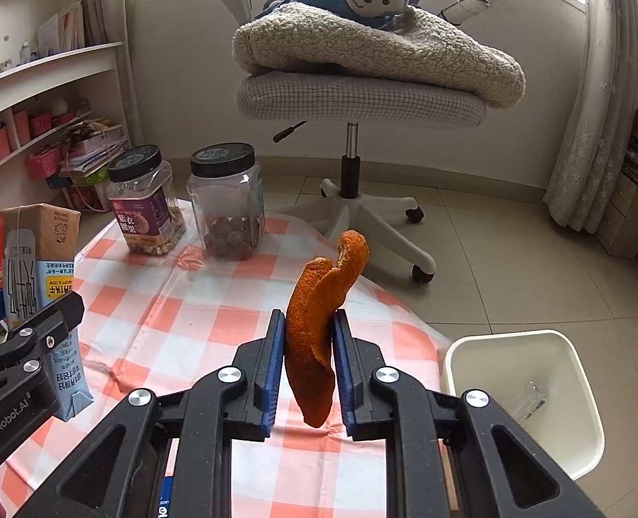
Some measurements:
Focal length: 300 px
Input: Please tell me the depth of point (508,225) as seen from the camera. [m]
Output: 1.020 meters
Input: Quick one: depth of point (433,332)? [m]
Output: 0.385 meters
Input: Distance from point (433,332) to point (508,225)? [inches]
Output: 36.0 inches
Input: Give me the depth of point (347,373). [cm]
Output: 8.2 centimeters
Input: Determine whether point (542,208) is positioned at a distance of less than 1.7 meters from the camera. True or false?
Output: true
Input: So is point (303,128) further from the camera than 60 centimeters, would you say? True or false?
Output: true
